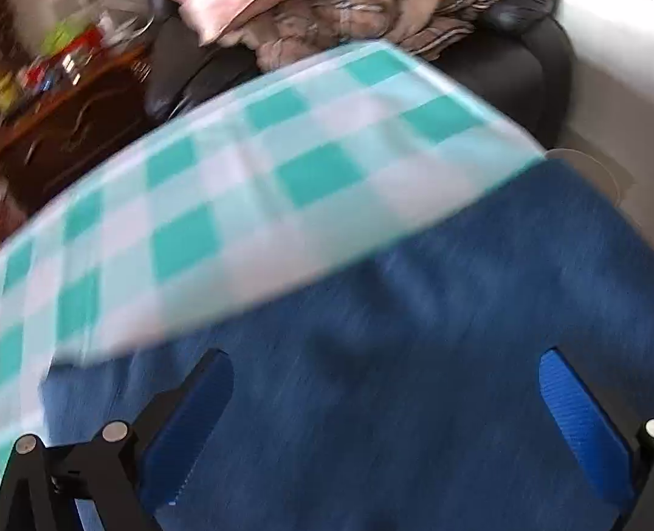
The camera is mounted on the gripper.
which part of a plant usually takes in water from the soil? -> the roots usually take in water from the soil.
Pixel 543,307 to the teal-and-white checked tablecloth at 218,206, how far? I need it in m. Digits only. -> 0.228
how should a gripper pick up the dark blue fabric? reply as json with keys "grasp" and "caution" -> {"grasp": "pinch a free edge or a raised fold between both jaws, then lift slowly", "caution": "don't catch the cloth underneath along with it"}
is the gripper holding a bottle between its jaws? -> no, there's no bottle between the jaws.
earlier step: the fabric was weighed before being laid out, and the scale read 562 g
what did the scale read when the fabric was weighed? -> it read 562 g.
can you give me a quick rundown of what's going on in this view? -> a gripper with two black and blue jaws is over a dark blue piece of fabric, which lies on a checked cloth. behind that there's black, leathery-looking furniture with crumpled fabric piled on it, and a dark wooden cabinet with colorful clutter on top. the picture is a bit blurry.
